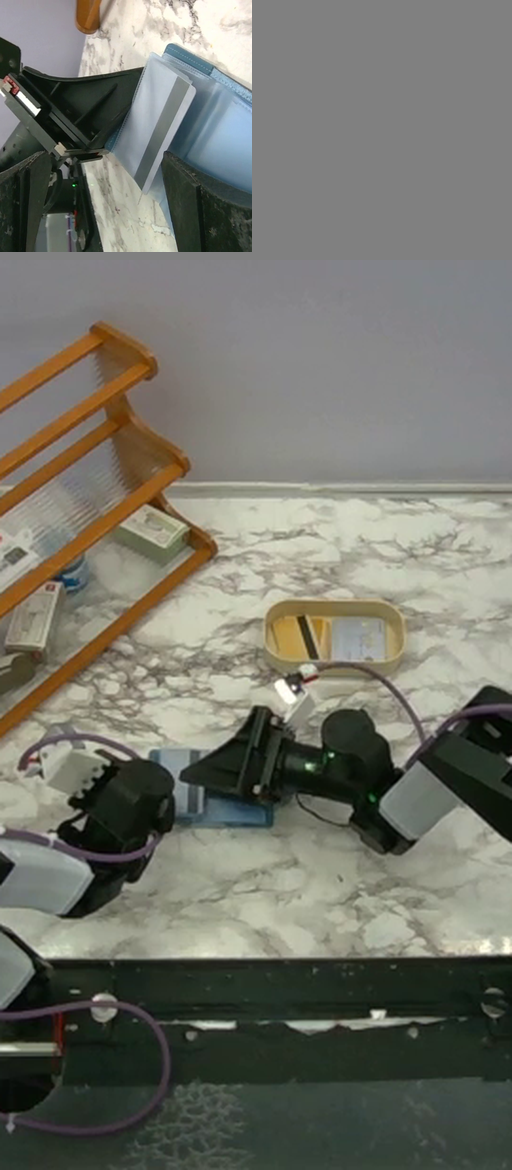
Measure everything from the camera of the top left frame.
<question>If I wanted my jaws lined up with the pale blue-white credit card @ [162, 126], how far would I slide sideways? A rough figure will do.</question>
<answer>Looks like 4 cm to the right.</answer>
